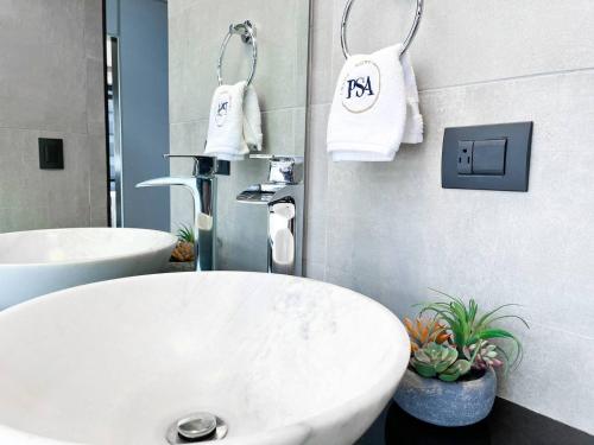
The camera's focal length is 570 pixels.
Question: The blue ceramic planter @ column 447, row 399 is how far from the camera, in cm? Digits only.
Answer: 69.5

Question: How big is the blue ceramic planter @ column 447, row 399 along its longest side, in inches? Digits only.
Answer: 4.8

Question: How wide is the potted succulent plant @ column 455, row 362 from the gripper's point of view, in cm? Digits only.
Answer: 15.9

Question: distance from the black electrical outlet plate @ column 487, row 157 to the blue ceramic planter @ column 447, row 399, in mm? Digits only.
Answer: 322

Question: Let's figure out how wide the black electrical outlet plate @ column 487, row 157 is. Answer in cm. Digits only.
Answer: 12.0

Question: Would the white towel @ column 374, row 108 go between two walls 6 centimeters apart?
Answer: no

